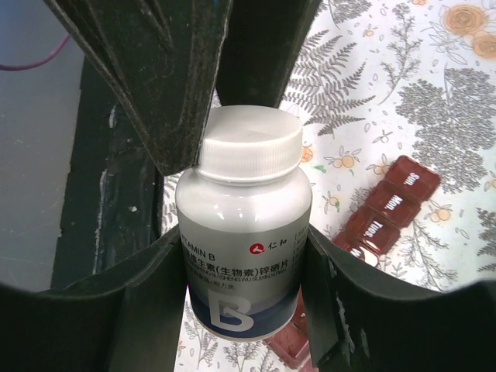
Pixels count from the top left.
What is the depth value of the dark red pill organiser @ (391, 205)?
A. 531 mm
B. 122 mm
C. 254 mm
C
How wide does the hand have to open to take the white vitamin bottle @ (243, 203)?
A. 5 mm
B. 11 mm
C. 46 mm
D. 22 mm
C
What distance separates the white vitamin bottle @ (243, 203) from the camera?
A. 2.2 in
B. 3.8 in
B
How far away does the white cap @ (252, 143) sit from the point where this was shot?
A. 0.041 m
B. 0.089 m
B
